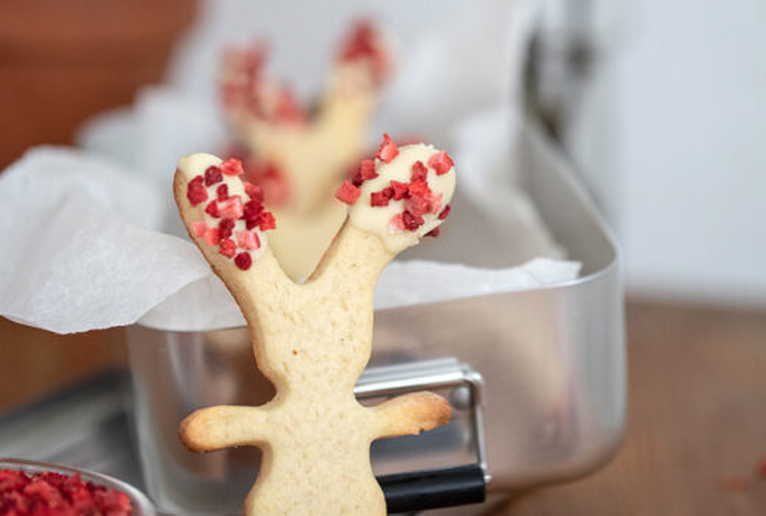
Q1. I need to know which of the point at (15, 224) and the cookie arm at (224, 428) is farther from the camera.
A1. The point at (15, 224) lies farther out.

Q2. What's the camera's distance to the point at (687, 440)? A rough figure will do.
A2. The point at (687, 440) sits about 0.38 m away.

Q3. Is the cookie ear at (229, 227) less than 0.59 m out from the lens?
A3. yes

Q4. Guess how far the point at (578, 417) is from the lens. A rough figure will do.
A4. It's about 0.30 m away.

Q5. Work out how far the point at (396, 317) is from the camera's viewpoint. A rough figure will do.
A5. Somewhere near 0.29 m.

